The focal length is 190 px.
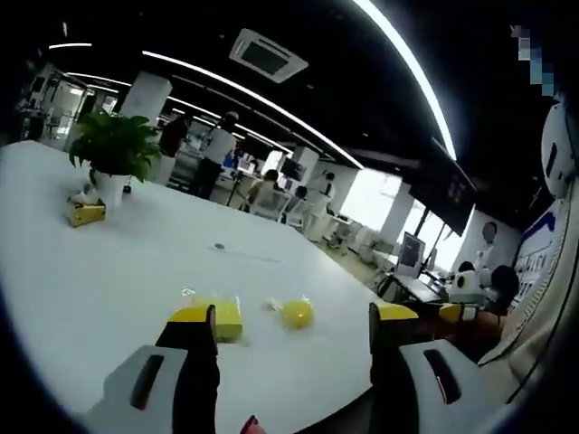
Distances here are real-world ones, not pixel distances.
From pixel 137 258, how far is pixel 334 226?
198.26 inches

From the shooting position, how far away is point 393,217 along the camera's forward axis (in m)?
4.869

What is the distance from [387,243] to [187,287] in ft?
16.920

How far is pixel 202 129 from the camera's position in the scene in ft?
18.000

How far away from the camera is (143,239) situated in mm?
420

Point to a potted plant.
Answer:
(112,154)

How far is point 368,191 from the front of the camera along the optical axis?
18.534 feet

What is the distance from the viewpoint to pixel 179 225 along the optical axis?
0.626m

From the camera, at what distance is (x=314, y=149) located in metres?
6.864

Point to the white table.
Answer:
[81,271]

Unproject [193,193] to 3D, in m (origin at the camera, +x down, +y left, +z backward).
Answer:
(-0.365, 1.579, -2.717)

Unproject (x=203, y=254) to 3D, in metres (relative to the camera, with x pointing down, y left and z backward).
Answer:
(0.114, 0.277, -0.534)

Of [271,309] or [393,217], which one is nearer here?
[271,309]

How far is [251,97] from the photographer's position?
4.398 meters

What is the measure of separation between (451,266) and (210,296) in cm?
495.4

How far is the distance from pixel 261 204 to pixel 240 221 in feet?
5.640

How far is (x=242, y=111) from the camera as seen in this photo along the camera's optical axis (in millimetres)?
5496

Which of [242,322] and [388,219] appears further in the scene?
[388,219]

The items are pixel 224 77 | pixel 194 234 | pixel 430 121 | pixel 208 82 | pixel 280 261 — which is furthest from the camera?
pixel 208 82
